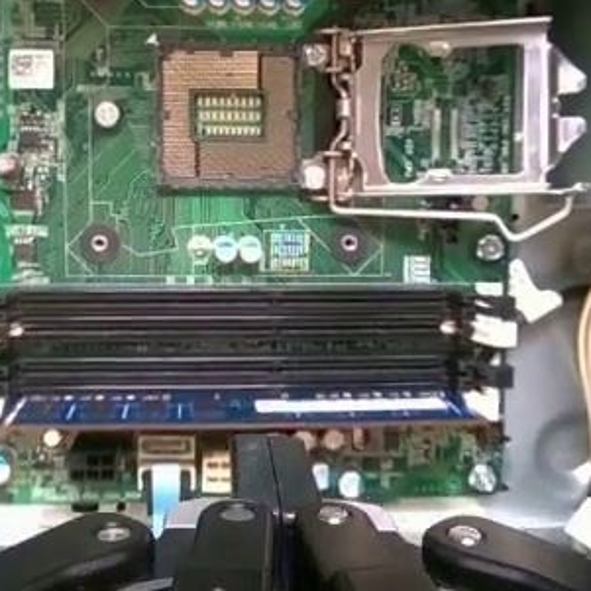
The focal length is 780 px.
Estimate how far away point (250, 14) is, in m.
0.226
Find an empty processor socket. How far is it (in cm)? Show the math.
Position in the image: (220, 114)
Edge pixels: (227, 50), (227, 187)
Size in the image = 187 - 50 = 137 px
Physical size ≈ 4.0 cm
Distance = focal length * physical size / size in the image = 780 * 4.0 / 137 = 22.8 cm
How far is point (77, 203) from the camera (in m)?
0.230
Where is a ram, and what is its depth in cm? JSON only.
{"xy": [240, 407], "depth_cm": 22.0}
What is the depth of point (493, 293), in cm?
23.6
